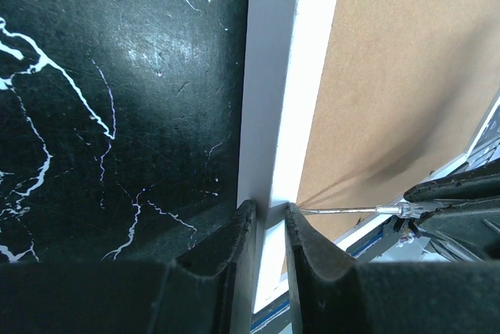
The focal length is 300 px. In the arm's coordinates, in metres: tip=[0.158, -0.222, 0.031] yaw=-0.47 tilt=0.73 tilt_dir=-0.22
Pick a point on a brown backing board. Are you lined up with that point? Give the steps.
Brown backing board: pixel (421, 55)
Spot straight below the gripper: (269, 205)
Error right in the image ≈ 0.110 m
Error up in the image ≈ 0.050 m
Image right, in the arm's axes = (cos(yaw), sin(yaw)) = (cos(-0.47), sin(-0.47)) = (0.892, -0.453)
Image up, in the arm's axes = (-sin(yaw), cos(yaw)) = (0.453, 0.892)
Move = error right × image right + error up × image up = 0.110 × (0.892, -0.453) + 0.050 × (0.453, 0.892) = (0.121, -0.005) m
Goal = tip + move = (0.158, -0.222) + (0.121, -0.005) = (0.279, -0.227) m
Length of the move = √(0.121² + (-0.005)²) = 0.121 m
Lined up (within 0.02 m)? 0.121 ≥ 0.02, so no
